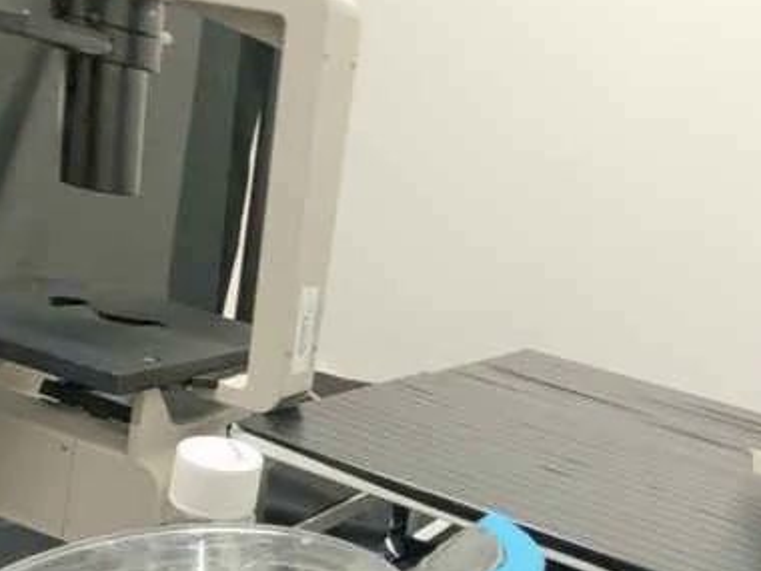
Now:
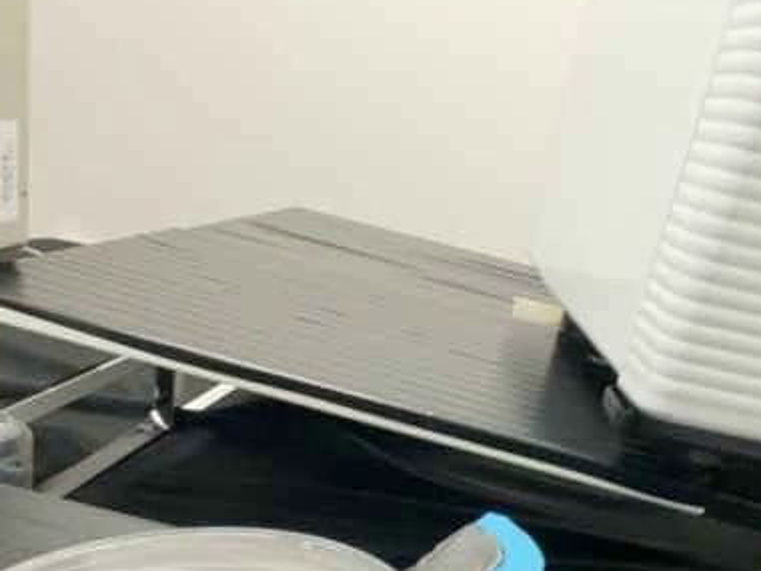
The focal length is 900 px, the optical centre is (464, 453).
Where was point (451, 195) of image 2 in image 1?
[683, 341]
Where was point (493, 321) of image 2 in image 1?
[733, 476]
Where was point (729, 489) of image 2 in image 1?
out of view
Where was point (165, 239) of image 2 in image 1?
[420, 383]
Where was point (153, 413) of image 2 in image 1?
[386, 541]
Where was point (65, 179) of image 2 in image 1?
[322, 318]
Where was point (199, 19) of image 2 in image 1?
[455, 180]
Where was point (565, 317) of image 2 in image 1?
out of view
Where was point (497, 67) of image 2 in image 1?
[738, 221]
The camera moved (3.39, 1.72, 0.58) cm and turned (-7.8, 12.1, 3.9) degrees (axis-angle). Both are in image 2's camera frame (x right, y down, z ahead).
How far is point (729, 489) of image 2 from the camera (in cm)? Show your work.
Match in image 1: out of view, so can't triangulate
Estimated depth ≈ 44.3 cm
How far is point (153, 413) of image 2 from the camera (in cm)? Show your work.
Match in image 1: (386, 541)
Lens distortion: small
Without the rotation = (386, 541) rotated by (7.8, -12.1, -3.9) degrees = (191, 431)
Disparity in x = 191 − 153 = 38 px
Pixels from centre = 191 − 464 = -273 px
Depth = (focal length × move right − pixels from centre × move ahead) / disparity = (900 × 3.39 − (-273) × 0.58) / 38 = (3051 − (-158.34)) / 38 = 3209.34 / 38 = 84.5 cm
